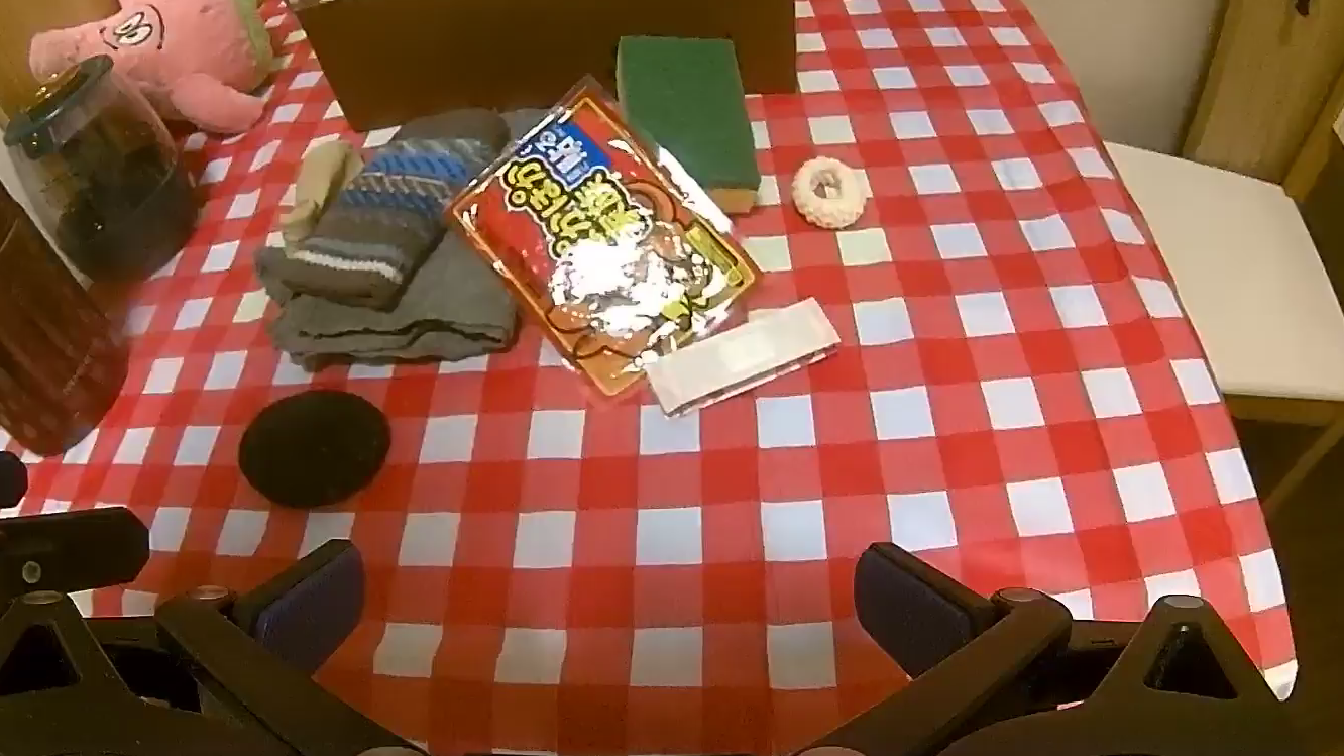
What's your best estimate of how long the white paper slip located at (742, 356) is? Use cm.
About 9 centimetres
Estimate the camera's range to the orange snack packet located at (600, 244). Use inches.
About 15 inches
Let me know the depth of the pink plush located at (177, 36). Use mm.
About 525 millimetres
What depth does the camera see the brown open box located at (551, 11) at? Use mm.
About 454 millimetres
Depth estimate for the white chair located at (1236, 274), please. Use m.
About 0.69 metres
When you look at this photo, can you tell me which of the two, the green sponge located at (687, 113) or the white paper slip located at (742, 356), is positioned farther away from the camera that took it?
The green sponge
